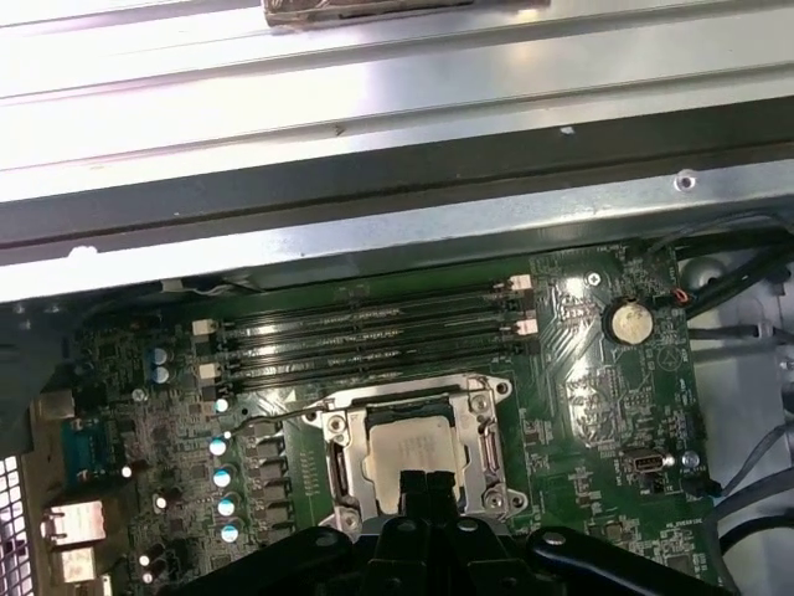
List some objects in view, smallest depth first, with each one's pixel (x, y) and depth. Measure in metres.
- black cable: [773, 484]; 0.195 m
- silver computer processor: [372, 433]; 0.232 m
- green computer motherboard: [599, 426]; 0.241 m
- black cable: [727, 541]; 0.244 m
- black cable: [783, 337]; 0.250 m
- black cable: [722, 289]; 0.250 m
- black cable: [728, 332]; 0.257 m
- black cable: [696, 246]; 0.257 m

